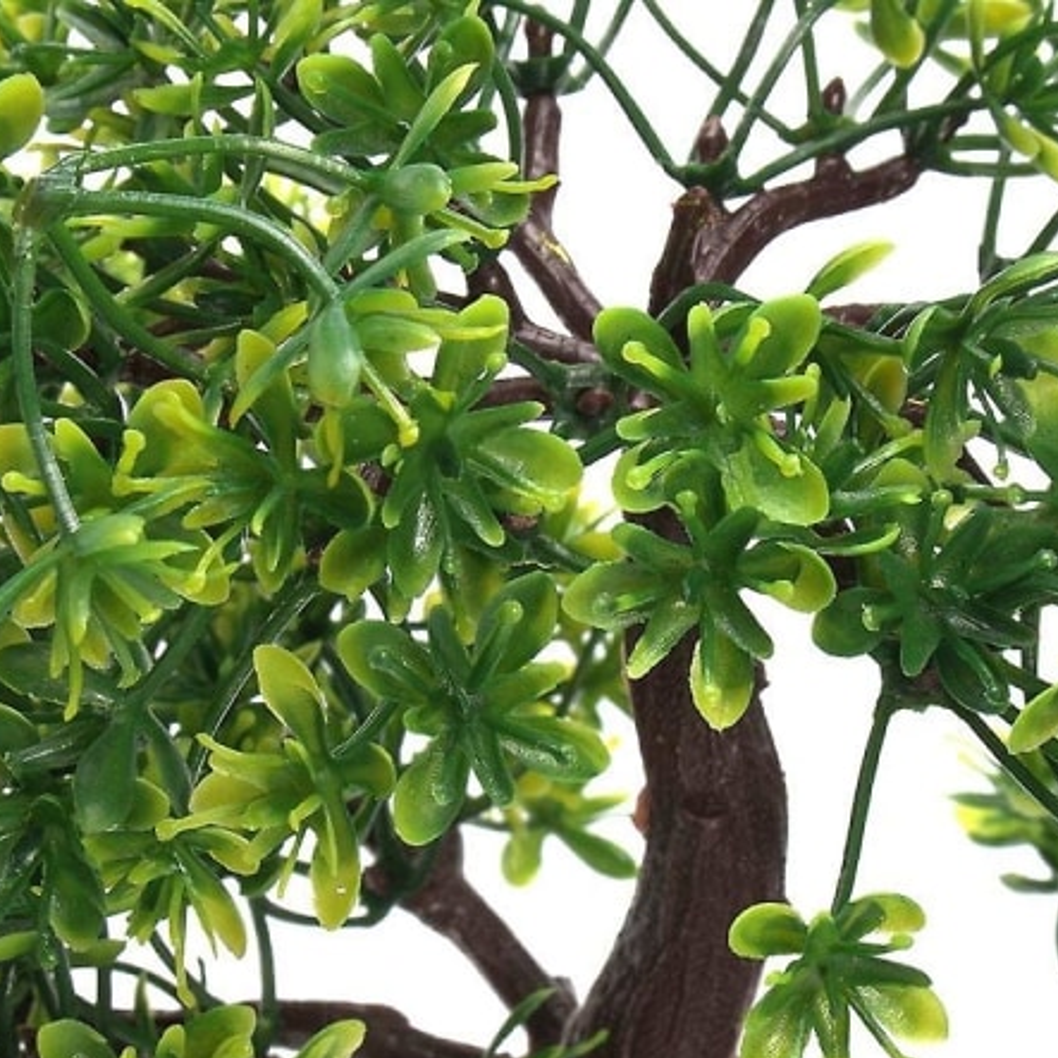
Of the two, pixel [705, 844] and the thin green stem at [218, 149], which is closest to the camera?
The thin green stem at [218, 149].
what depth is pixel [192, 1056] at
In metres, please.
Around 0.378 metres.
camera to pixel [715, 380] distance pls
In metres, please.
Around 0.320 metres.
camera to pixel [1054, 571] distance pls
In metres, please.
Around 0.344 metres.
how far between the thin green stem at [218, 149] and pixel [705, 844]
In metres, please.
Around 0.137 metres.
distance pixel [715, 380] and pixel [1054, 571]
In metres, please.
Around 0.049 metres.
